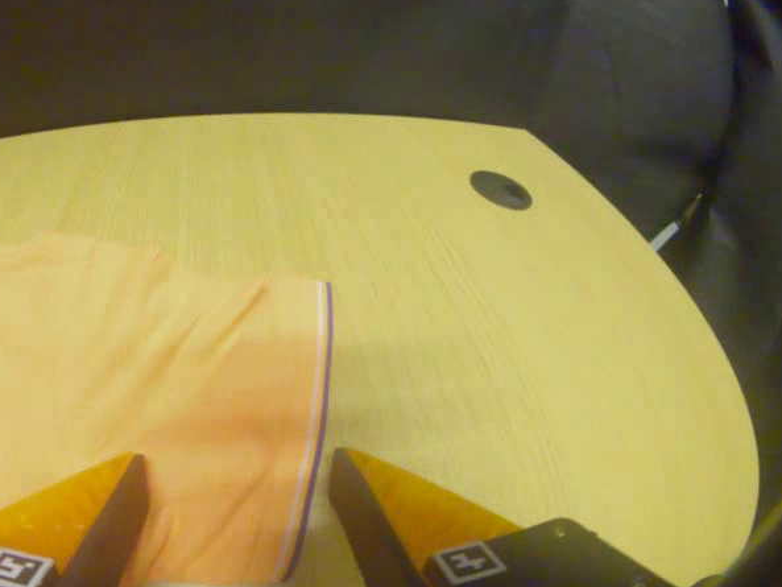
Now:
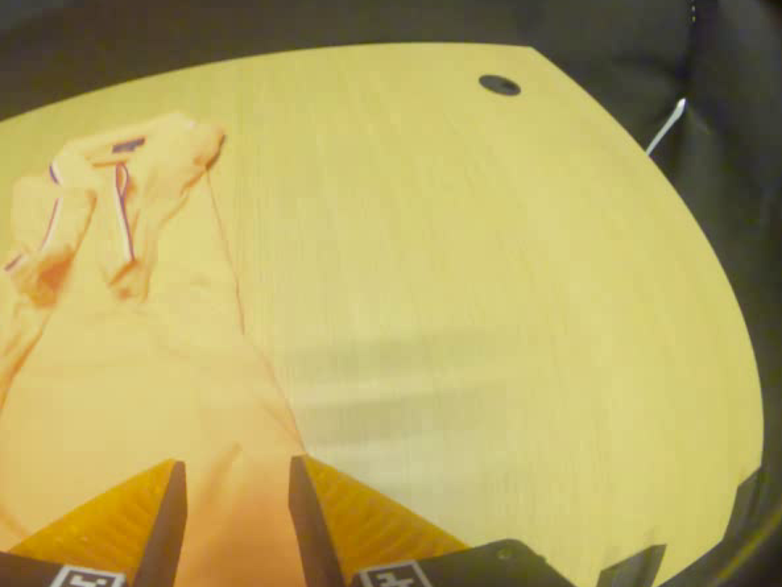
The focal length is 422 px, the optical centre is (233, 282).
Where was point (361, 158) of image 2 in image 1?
[250, 355]
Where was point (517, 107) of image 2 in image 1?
[537, 228]
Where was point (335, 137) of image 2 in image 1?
[205, 290]
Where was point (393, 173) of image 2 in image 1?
[316, 403]
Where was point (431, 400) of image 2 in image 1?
out of view
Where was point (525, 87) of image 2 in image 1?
[538, 191]
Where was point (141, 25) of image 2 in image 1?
out of view
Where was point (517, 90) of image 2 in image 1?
[529, 196]
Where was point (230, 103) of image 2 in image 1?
[52, 194]
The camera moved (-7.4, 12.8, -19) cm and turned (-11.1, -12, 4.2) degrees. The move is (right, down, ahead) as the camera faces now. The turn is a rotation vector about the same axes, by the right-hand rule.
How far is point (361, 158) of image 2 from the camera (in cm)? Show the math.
Same point in image 1: (250, 355)
Lens distortion: too large to triangulate
Depth ≈ 36.1 cm
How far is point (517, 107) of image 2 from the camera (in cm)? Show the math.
Same point in image 1: (537, 228)
Lens distortion: too large to triangulate
Depth ≈ 36.9 cm
